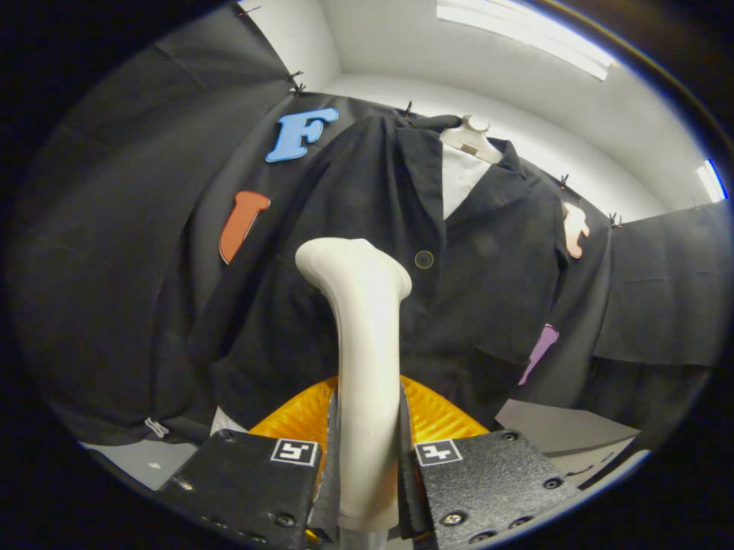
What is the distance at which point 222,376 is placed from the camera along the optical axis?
0.776 feet

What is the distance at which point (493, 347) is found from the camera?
25.0 cm

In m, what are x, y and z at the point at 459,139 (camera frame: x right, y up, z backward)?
(0.157, 0.272, -0.353)

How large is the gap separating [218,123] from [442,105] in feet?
4.35

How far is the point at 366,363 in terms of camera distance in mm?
109

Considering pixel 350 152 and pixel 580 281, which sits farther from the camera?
pixel 580 281

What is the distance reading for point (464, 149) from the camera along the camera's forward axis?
0.34 m

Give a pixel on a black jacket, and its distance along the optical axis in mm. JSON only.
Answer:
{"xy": [404, 252], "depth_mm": 269}

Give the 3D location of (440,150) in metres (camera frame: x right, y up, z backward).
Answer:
(0.107, 0.213, -0.319)

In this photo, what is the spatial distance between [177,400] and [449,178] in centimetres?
128.2

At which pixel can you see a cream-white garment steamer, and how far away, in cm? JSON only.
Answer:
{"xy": [363, 337], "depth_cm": 11.8}

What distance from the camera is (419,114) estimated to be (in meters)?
0.86

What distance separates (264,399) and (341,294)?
0.20 meters

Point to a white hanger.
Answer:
(469,137)

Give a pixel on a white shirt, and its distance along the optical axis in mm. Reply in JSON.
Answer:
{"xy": [459, 179], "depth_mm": 309}

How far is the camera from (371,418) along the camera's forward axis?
90 millimetres

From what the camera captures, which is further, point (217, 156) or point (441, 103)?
point (441, 103)

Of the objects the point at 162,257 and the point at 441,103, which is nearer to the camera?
the point at 162,257

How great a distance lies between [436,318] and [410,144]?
271 mm

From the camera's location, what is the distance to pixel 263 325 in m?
0.24

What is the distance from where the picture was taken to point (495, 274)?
0.27 m
